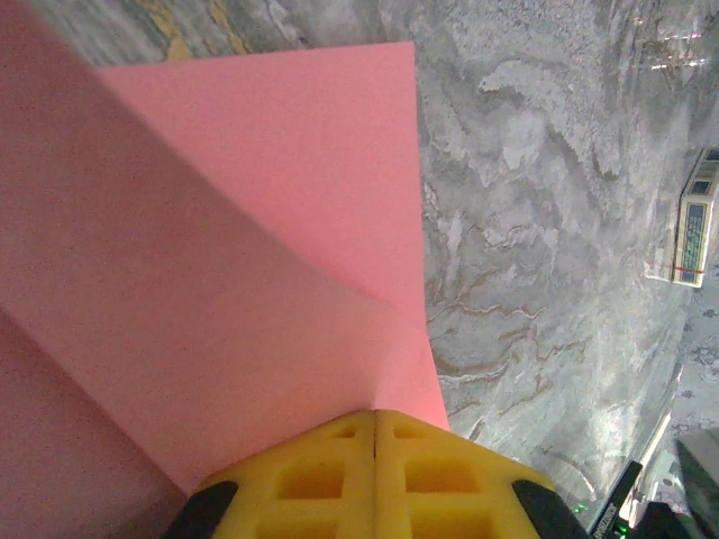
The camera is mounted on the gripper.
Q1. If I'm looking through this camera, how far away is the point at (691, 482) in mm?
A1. About 153 mm from the camera.

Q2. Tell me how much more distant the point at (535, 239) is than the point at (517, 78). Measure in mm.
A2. My estimate is 29 mm.

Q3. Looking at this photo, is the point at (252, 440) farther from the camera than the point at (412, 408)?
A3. No

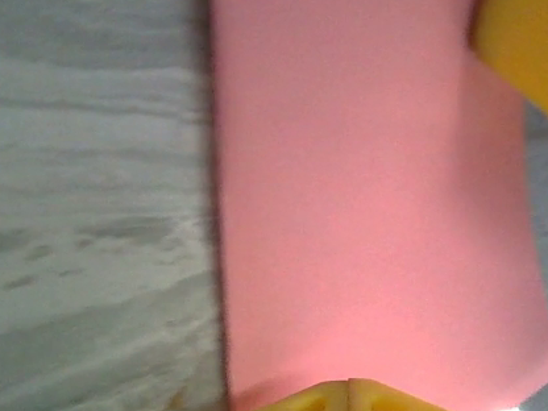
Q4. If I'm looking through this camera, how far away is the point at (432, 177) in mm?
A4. About 117 mm from the camera.

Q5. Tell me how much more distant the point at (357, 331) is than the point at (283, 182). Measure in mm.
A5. My estimate is 28 mm.

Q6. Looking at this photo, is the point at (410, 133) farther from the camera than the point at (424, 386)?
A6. No

